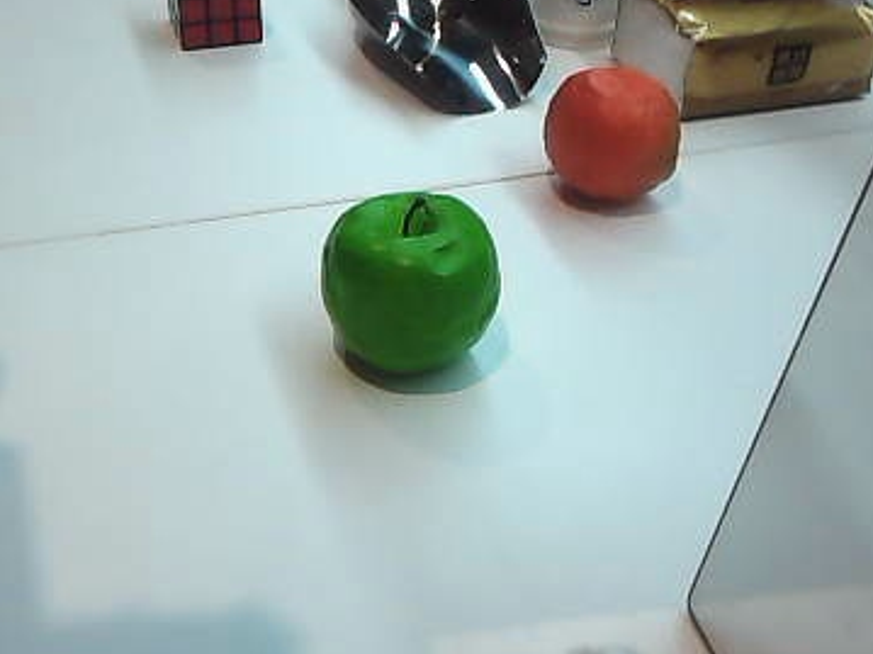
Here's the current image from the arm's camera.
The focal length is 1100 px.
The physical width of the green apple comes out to 77 millimetres.
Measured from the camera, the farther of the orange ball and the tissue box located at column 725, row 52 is the tissue box.
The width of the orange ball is 70 millimetres.
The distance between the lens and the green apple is 457 millimetres.
